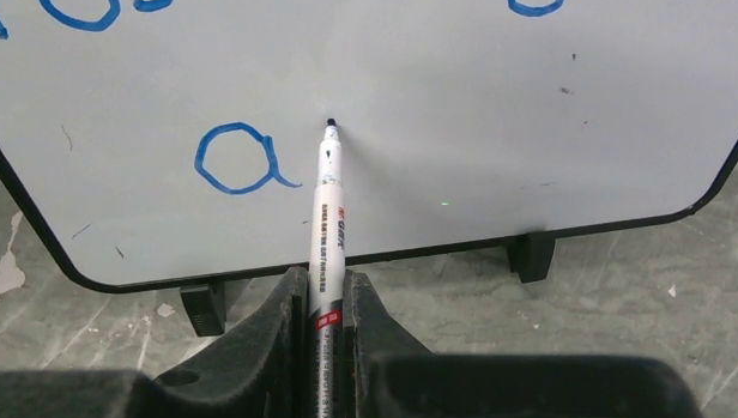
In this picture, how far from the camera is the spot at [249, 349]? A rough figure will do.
~4 in

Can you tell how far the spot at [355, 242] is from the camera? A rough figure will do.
~9 in

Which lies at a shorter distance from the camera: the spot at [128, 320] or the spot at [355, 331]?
the spot at [355, 331]

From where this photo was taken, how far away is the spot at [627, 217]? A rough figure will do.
~10 in

